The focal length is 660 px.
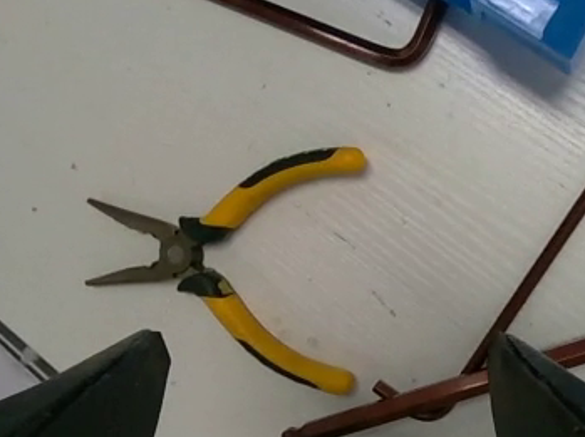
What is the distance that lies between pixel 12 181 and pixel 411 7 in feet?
0.758

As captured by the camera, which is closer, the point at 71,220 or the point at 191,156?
the point at 191,156

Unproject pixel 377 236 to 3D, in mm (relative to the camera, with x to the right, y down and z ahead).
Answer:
(39, 9, 297)

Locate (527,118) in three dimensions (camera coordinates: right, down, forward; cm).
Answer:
(9.8, -4.2, 27.1)

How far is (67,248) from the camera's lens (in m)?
0.361

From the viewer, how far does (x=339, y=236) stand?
0.304m

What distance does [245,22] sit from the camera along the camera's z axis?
0.318m

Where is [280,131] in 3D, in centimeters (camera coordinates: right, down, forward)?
(-0.5, -4.0, 31.3)

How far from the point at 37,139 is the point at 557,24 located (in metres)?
0.270

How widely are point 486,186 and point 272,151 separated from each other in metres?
0.101

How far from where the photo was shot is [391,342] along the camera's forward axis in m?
0.296

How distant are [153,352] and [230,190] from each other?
0.186m

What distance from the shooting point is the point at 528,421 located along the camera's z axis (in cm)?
11.0

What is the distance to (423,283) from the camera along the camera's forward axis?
28.9 centimetres

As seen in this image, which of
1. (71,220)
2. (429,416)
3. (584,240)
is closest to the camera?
(584,240)

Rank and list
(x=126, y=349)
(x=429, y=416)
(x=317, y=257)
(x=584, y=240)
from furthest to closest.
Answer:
(x=317, y=257) > (x=429, y=416) > (x=584, y=240) > (x=126, y=349)

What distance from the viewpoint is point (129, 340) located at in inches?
5.44

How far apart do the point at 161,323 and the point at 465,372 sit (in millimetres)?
156

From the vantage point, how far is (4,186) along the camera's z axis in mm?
375

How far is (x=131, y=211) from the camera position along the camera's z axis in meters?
0.344

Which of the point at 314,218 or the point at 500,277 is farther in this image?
the point at 314,218

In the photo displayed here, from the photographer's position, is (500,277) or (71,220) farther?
(71,220)

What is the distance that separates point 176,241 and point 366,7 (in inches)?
5.53
